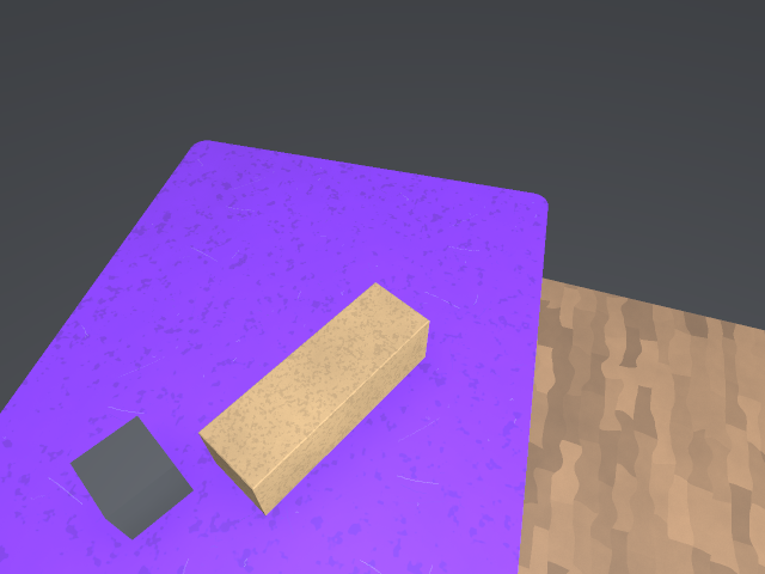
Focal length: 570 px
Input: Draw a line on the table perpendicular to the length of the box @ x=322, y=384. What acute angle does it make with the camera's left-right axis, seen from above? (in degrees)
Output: 42 degrees
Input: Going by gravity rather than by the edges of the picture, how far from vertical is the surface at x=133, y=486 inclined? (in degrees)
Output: 89 degrees
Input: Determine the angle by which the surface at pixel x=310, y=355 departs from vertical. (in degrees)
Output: 90 degrees
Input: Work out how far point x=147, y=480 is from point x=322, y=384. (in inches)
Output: 5.4 in
